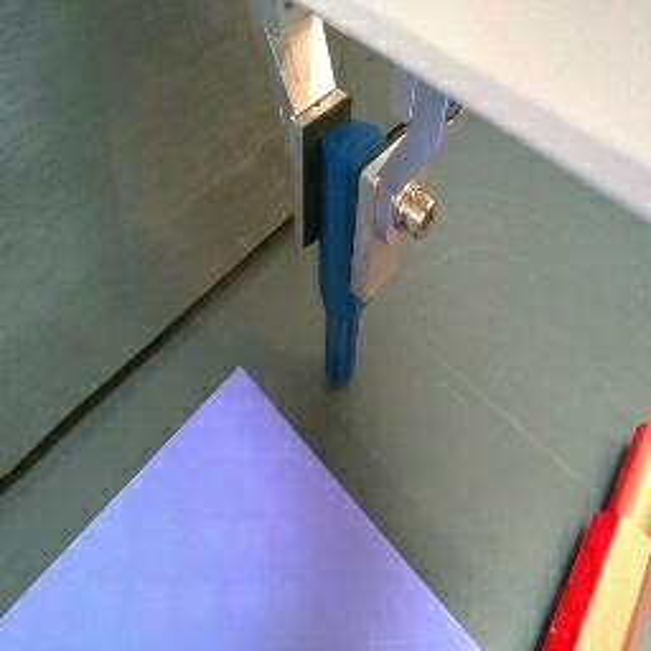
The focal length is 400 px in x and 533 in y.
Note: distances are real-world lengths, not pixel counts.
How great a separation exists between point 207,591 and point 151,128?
0.579ft

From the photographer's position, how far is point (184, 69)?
8.61 inches

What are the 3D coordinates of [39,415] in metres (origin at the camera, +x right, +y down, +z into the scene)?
(-0.130, 0.031, 0.184)

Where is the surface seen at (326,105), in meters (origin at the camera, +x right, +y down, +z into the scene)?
(0.003, -0.057, 0.134)

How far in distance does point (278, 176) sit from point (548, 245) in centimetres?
17.5

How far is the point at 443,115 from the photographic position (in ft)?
0.31

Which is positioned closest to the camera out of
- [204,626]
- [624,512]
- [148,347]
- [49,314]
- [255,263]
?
[204,626]

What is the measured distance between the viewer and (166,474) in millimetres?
128

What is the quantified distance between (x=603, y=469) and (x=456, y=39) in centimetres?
18.2

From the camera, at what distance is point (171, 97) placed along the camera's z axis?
215 millimetres

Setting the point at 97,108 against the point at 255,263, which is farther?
the point at 255,263

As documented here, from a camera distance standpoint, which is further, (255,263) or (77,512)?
(255,263)

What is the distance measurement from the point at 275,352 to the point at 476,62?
0.546 feet

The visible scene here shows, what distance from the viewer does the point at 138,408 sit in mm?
202

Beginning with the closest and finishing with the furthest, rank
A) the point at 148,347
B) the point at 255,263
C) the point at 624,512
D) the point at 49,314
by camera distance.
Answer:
1. the point at 624,512
2. the point at 49,314
3. the point at 148,347
4. the point at 255,263

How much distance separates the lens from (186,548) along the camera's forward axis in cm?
11.7

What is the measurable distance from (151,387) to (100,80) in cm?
11.9

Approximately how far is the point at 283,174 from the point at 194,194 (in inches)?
2.31

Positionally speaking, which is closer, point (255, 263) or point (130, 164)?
point (130, 164)

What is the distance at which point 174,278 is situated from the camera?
0.22m

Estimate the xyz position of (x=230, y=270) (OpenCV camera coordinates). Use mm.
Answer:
(-51, -25, 234)

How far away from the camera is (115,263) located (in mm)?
202

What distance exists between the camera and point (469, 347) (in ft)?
0.71
